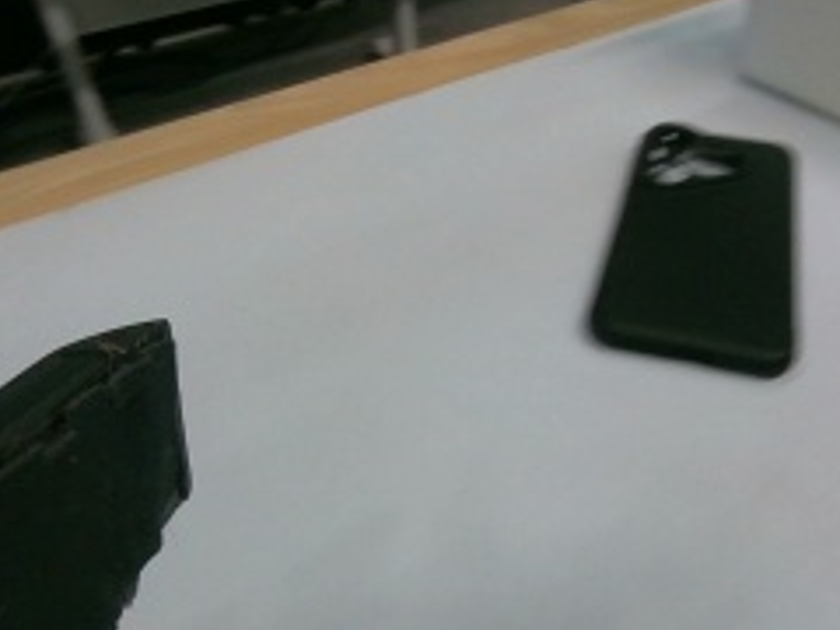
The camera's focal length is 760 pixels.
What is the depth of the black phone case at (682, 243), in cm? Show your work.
True size ≈ 7.3 cm
Edges: (616, 230), (791, 265)
Size in pixels = sqrt((791 - 616)^2 + (265 - 230)^2) = 178 px
Distance from the camera = focal length * true size / size in pixels = 760 * 7.3 / 178 = 31.2 cm
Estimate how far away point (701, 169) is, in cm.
36.7
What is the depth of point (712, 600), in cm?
21.4
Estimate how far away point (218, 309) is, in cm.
30.6
